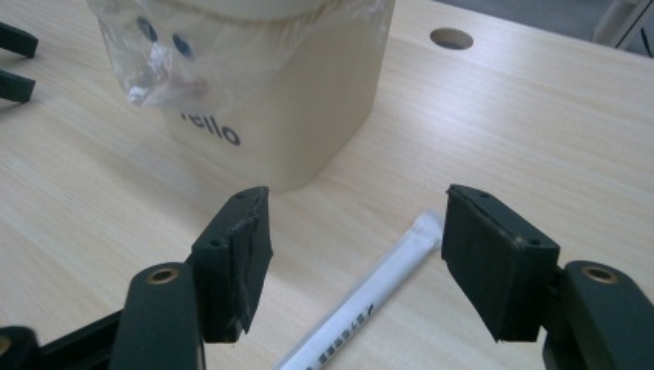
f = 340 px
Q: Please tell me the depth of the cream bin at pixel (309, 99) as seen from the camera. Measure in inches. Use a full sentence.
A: Seen from the camera, the cream bin at pixel (309, 99) lies at a depth of 7.5 inches.
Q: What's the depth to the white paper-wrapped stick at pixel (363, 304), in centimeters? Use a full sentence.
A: The z-distance from the camera to the white paper-wrapped stick at pixel (363, 304) is 18.9 centimeters.
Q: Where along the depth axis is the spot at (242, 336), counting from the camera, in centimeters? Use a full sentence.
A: The spot at (242, 336) sits 18.8 centimeters from the camera.
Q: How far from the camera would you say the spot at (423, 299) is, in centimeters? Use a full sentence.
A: Measured from the camera, the spot at (423, 299) is 20.2 centimeters away.
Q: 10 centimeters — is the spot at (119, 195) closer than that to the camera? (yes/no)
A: No.
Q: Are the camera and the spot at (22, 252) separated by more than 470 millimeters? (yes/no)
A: No.
